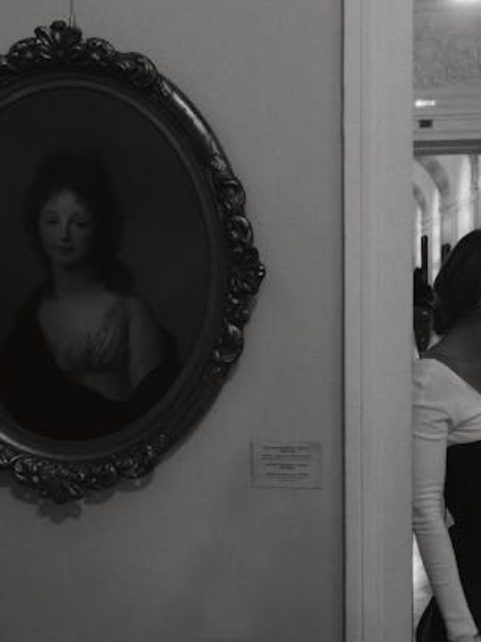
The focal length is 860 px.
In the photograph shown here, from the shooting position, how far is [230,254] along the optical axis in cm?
212

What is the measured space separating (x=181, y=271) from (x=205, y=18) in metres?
0.65

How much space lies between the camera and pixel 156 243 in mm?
2163

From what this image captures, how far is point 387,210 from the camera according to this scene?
2103 mm

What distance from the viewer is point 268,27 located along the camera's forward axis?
2.12 m

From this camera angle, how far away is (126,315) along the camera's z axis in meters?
2.19

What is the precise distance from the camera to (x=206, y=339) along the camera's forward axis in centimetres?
215

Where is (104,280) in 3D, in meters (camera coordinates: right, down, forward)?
(-0.35, -0.10, 2.19)

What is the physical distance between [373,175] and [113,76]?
2.29 ft

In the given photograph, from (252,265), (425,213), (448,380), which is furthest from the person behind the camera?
(425,213)

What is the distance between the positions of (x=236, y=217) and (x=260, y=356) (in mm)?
362

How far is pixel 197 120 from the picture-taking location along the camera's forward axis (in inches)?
82.7

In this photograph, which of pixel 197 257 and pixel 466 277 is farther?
pixel 466 277

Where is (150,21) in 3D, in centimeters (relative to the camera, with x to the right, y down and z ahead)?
(-23, -77, 216)

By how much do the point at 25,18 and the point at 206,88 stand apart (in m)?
0.53

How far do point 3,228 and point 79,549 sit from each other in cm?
86

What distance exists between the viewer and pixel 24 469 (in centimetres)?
224

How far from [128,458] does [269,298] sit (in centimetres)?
54

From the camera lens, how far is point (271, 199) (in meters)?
2.16

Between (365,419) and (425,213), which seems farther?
(425,213)

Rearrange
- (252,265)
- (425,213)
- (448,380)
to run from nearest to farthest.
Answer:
(252,265) < (448,380) < (425,213)

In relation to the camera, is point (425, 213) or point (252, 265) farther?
point (425, 213)

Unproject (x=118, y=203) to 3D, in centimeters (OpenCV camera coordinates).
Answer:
(-31, -30, 217)
